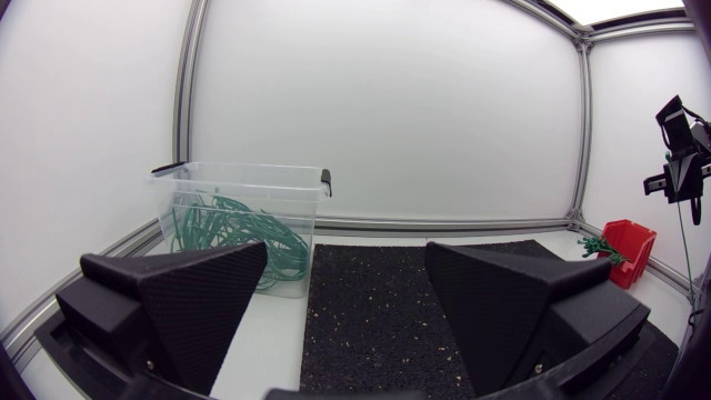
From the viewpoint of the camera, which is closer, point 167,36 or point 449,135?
point 167,36

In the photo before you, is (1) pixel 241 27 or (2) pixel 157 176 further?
(1) pixel 241 27

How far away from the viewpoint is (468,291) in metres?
0.069

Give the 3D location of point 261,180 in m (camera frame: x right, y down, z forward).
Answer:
(-0.157, -0.001, 0.457)

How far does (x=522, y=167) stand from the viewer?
2.162ft

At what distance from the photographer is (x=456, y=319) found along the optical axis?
0.242 ft

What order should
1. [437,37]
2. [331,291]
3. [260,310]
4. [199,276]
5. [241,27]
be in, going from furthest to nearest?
[437,37] → [241,27] → [331,291] → [260,310] → [199,276]

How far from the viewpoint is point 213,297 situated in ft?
0.205

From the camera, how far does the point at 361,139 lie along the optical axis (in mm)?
616

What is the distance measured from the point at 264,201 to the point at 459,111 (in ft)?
1.832

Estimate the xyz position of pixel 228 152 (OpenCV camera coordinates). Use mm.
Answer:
(-302, -73, 601)

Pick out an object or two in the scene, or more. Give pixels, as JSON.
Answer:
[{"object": "red box", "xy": [630, 250]}]

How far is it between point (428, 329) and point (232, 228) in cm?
29.1

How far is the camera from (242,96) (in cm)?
57.4

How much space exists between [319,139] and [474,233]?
0.499m

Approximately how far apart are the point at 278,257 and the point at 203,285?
0.281 metres

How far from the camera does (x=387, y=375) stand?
203 mm

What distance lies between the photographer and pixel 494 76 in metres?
0.598
